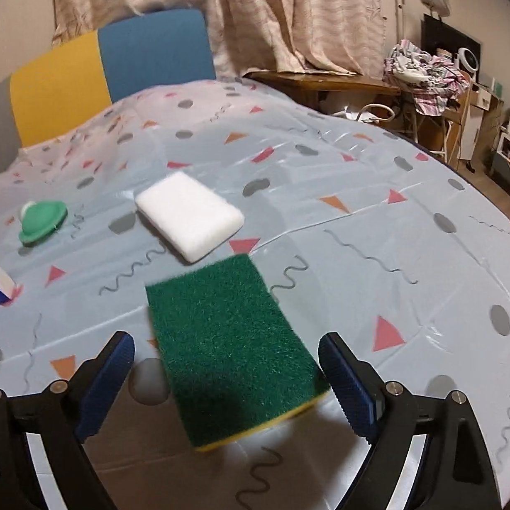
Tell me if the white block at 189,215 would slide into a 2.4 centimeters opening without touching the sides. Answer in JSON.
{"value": false}
